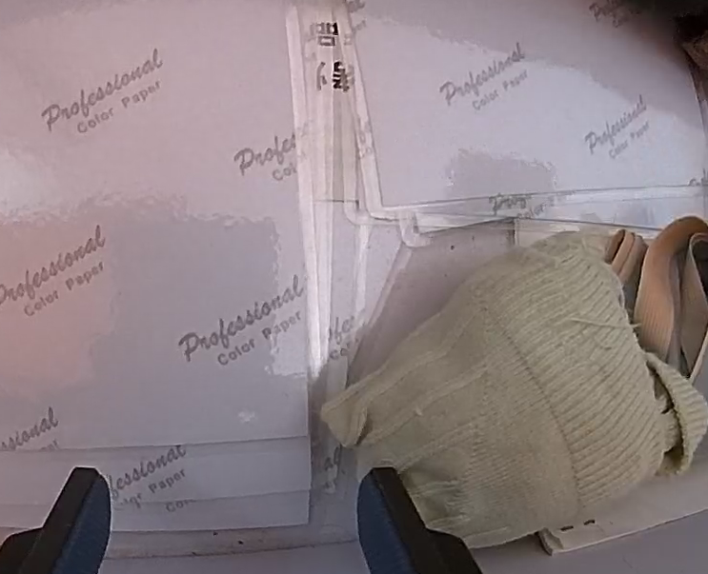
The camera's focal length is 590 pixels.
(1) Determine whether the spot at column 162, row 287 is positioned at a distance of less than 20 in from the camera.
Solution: yes
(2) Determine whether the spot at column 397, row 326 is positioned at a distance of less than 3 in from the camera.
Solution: no
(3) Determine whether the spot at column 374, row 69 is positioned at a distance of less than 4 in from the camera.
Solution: no
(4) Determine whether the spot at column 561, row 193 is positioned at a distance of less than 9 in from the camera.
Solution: yes
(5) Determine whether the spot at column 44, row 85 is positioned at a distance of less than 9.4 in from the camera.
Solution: yes
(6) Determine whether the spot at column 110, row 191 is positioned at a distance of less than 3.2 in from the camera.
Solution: no
